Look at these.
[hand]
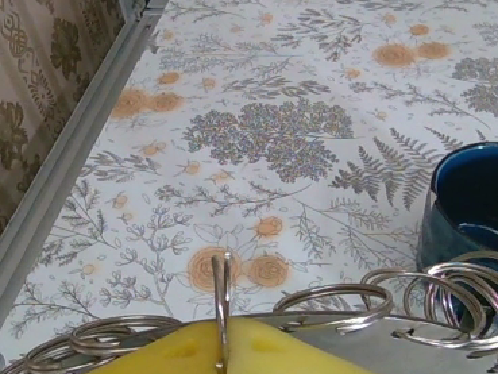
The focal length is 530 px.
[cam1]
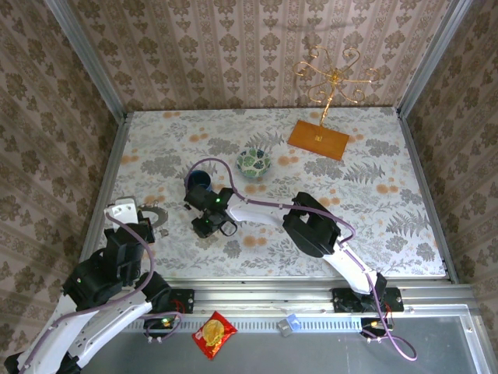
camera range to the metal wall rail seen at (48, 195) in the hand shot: 47 centimetres.
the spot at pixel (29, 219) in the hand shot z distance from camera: 45 centimetres.
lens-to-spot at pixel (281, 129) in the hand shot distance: 49 centimetres.
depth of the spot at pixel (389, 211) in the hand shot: 42 centimetres.
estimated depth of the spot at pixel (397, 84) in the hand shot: 52 centimetres.
